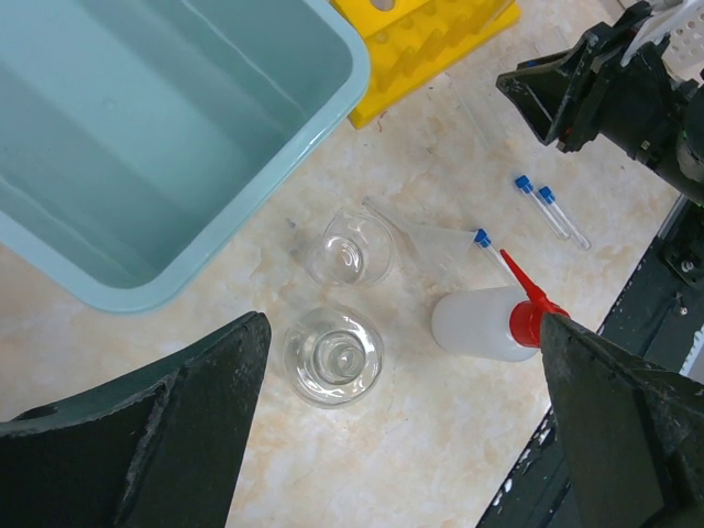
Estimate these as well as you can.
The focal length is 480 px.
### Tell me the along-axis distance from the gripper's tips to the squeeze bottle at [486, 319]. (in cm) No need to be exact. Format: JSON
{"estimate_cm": 12}

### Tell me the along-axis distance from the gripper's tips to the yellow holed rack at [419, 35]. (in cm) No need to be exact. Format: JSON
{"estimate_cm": 37}

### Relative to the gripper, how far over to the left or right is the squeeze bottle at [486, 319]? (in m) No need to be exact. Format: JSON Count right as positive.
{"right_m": 0.06}

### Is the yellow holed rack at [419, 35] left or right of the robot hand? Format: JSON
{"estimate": "right"}

